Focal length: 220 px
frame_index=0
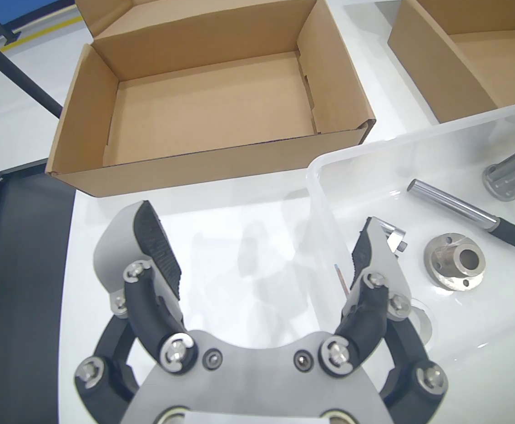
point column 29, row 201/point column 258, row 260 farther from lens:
point column 29, row 201
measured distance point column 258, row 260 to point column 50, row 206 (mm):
567
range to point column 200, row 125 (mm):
289
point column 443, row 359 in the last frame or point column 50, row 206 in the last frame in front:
point column 443, row 359 in the last frame
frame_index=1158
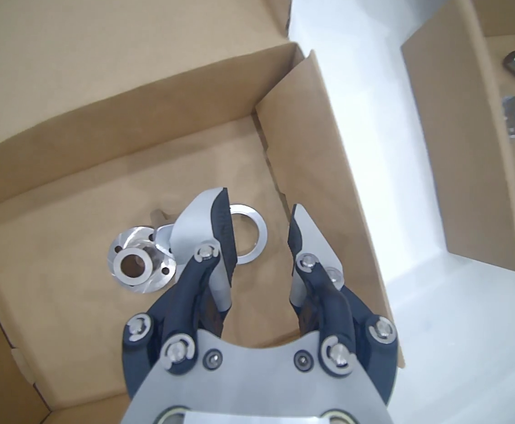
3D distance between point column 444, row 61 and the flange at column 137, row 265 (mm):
304
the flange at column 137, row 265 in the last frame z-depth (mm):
176
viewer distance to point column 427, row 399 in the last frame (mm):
233
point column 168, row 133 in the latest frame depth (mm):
165
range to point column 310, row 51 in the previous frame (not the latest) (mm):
287
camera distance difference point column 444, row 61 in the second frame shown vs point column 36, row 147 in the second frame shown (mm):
49
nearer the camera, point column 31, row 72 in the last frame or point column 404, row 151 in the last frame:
point column 31, row 72 in the last frame
